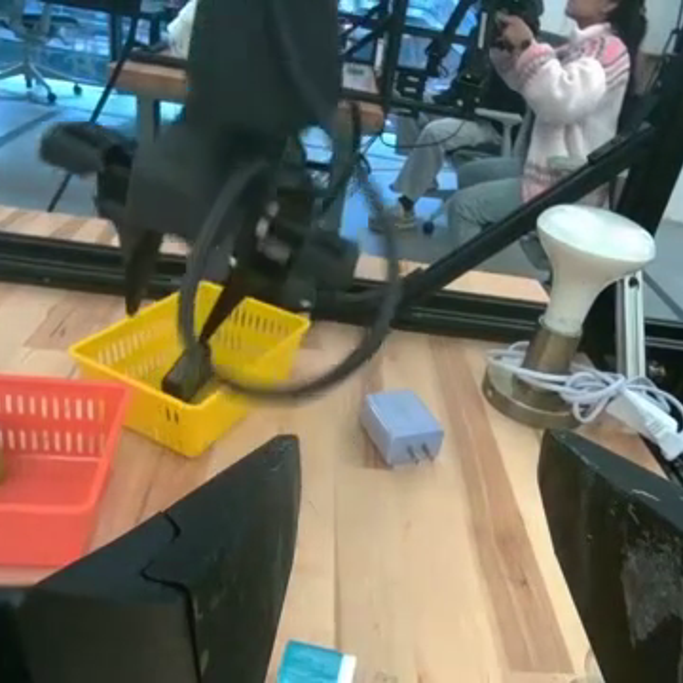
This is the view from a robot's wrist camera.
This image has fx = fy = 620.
Mirror this picture across its horizontal midline: is the yellow basket at [129, 353] now left or right of centre?
Left
Which way should I slide the picture under the crop box to centre the yellow basket at [129, 353], right or left?
Right
